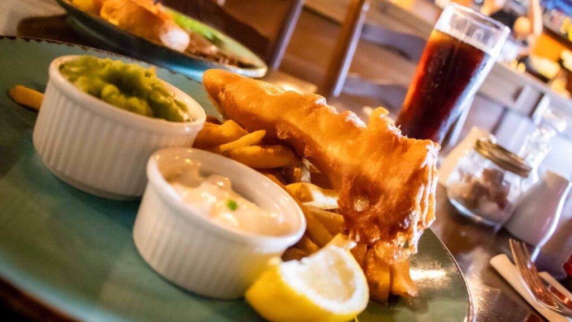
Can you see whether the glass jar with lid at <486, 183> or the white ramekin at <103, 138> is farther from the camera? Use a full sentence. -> In this photo, of the glass jar with lid at <486, 183> and the white ramekin at <103, 138>, the more distant one is the glass jar with lid.
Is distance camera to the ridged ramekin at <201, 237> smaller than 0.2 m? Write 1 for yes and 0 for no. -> 0
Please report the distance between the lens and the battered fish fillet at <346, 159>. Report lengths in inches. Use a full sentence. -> The depth of the battered fish fillet at <346, 159> is 15.2 in.
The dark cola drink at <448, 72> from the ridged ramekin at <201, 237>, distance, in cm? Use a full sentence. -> The segment joining the dark cola drink at <448, 72> and the ridged ramekin at <201, 237> has a length of 30.8 cm.
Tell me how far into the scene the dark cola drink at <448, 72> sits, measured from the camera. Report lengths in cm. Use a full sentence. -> The dark cola drink at <448, 72> sits 56.6 cm from the camera.
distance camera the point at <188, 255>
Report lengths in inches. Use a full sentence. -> From the lens, the point at <188, 255> is about 13.4 in away.
